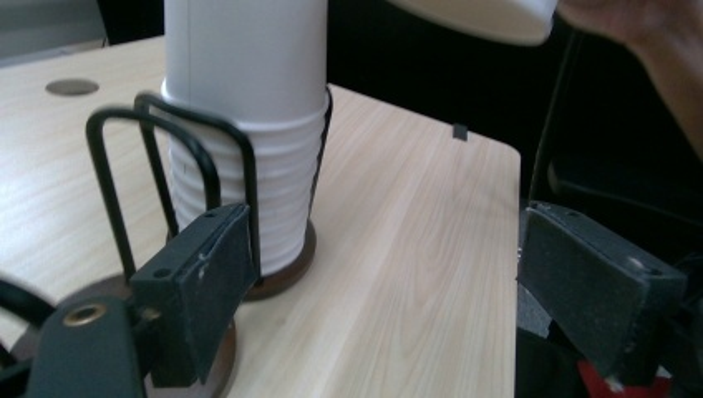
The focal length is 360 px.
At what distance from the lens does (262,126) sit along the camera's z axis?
0.170 meters

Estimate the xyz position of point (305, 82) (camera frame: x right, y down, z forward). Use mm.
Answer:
(-22, -57, 175)

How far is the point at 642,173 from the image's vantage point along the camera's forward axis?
37.7 cm

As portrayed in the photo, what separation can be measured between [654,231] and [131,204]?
0.476m

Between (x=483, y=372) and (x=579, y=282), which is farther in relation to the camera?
(x=483, y=372)

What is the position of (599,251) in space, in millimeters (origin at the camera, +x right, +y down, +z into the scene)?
(42, 9, 60)

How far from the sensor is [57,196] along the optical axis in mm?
275

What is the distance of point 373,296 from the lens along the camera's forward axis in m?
0.260

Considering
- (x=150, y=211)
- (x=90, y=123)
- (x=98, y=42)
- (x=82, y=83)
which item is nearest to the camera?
(x=90, y=123)

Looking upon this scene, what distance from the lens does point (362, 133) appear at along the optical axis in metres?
0.454

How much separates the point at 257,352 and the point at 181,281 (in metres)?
0.167

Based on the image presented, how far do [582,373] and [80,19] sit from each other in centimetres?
167.9

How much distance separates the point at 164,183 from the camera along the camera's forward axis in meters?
0.215

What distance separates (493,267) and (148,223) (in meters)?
0.282

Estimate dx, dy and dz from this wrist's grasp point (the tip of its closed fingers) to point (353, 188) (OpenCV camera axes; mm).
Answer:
(-7, -17, 246)

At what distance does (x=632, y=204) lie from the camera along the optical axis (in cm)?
33.9

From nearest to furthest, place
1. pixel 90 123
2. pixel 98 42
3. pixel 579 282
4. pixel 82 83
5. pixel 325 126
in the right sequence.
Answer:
pixel 579 282 < pixel 90 123 < pixel 325 126 < pixel 82 83 < pixel 98 42

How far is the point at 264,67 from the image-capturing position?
158 mm

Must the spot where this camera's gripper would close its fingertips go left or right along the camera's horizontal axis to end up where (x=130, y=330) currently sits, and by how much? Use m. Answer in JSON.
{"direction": "left", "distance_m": 0.045}

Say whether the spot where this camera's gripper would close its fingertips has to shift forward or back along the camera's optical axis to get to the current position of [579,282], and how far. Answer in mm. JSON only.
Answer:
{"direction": "back", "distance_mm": 48}

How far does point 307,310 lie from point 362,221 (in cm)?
10.6

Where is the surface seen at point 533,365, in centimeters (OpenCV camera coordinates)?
(15.4, 14.1, 30.0)

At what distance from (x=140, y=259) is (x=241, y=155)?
0.134m

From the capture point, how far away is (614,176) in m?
0.366

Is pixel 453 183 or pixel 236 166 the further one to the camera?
pixel 453 183

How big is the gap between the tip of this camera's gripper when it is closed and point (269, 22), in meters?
0.099

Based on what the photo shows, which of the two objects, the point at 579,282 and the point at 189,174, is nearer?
the point at 579,282
